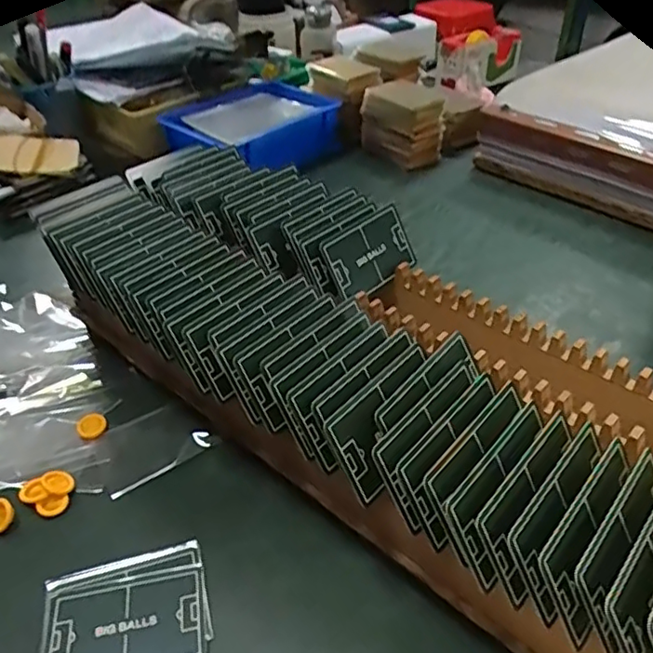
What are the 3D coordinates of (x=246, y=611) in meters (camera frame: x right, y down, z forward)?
(-0.045, 0.160, 0.334)

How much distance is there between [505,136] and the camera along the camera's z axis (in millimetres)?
702

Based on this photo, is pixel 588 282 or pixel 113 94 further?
pixel 113 94

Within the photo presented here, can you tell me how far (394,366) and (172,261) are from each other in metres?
0.18

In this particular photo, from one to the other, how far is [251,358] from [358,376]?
2.51 inches

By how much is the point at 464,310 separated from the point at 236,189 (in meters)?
0.21

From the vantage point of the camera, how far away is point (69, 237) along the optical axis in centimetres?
44.8

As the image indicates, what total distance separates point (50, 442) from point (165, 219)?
0.18m

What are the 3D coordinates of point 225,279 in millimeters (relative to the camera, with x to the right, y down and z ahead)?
(-67, -31, 393)

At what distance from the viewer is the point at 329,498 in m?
0.36

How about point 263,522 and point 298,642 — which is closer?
point 298,642

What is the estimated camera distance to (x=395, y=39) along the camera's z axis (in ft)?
3.28

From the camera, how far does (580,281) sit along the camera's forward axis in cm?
55.6

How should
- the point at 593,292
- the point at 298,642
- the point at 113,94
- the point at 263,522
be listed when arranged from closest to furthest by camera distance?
the point at 298,642, the point at 263,522, the point at 593,292, the point at 113,94

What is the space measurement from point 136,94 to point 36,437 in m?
0.51

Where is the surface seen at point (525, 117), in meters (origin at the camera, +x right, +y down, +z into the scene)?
(0.225, -0.237, 0.677)

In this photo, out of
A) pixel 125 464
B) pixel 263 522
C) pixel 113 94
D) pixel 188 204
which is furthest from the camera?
pixel 113 94

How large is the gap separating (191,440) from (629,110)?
1.963 feet

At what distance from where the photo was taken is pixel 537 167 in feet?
2.29

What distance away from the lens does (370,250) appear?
1.468ft

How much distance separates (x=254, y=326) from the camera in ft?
1.19

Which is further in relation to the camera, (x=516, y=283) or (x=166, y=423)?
(x=516, y=283)

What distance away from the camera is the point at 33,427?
1.439 feet
